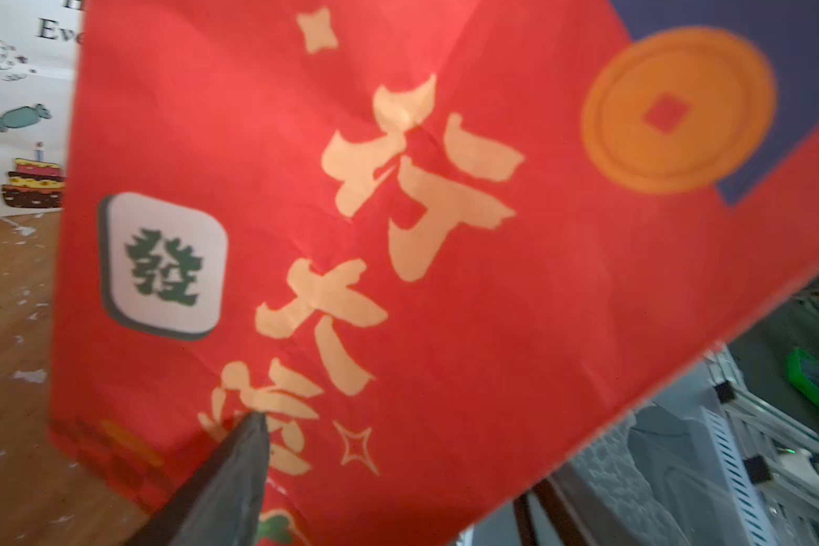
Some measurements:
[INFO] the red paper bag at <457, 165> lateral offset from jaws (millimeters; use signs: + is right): 13
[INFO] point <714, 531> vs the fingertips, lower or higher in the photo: lower
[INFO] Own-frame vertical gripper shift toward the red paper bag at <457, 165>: up
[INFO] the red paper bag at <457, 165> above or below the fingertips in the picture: above
